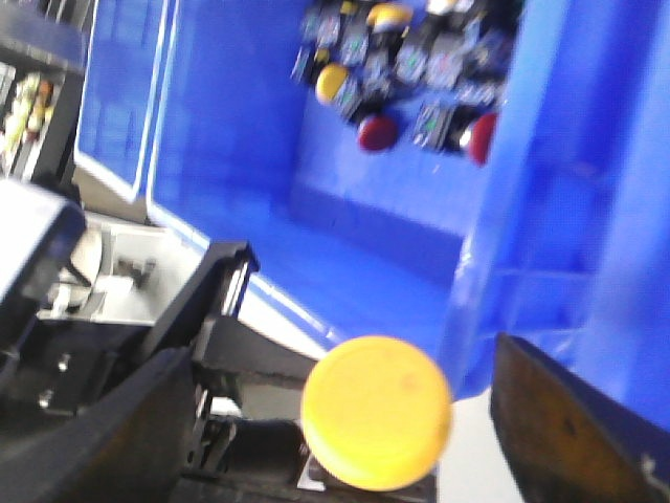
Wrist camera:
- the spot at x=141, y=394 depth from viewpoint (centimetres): 9.1
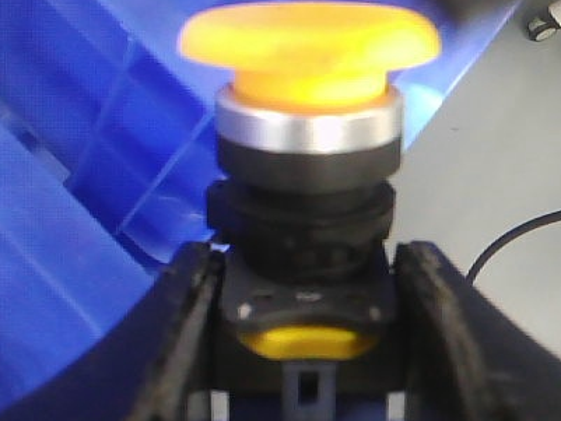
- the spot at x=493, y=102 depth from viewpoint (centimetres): 130.4
